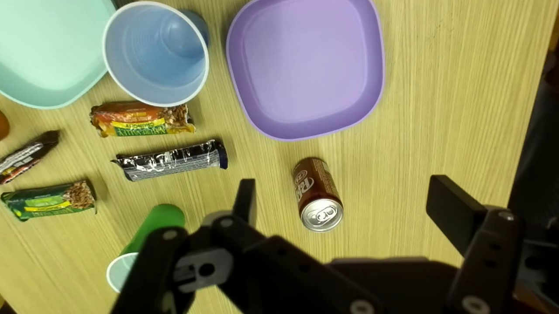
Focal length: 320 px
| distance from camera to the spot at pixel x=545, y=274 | 11.4cm |
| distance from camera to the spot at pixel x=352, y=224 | 55.0cm |
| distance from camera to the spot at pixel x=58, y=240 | 53.3cm |
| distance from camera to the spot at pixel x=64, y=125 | 43.6cm |
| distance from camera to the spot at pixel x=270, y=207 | 52.2cm |
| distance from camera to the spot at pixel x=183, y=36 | 37.9cm |
